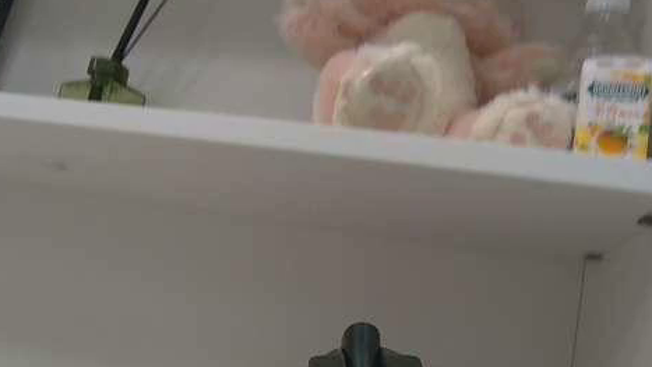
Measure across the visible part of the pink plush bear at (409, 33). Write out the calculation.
Physical size ≈ 21.6 cm
Edges: (279, 20), (554, 49)
Size in the image = sqrt((554 - 279)^2 + (49 - 20)^2) = 277 px
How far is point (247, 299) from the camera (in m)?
0.55
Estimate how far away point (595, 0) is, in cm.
41.1
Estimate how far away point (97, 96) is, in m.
0.57
